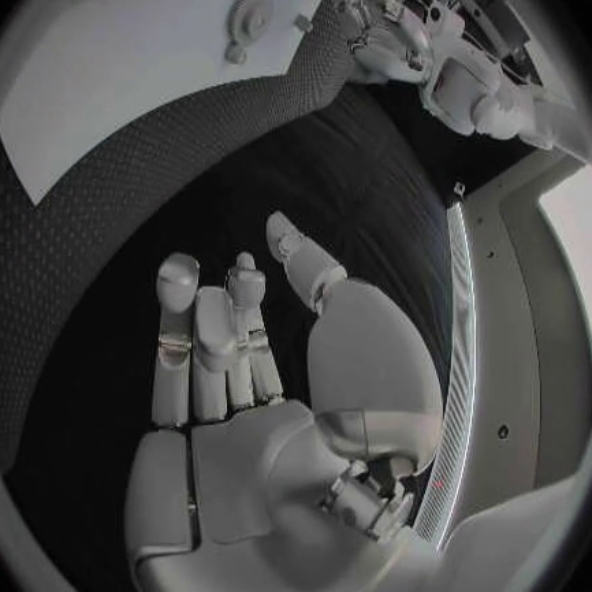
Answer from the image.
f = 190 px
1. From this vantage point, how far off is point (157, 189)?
Somewhere near 20.7 centimeters.
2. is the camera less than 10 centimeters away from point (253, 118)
no
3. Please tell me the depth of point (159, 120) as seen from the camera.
Its depth is about 13.3 centimeters.
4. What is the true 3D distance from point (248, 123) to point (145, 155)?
Straight line: 22.2 centimeters.
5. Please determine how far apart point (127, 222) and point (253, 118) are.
27.8 centimeters or so.
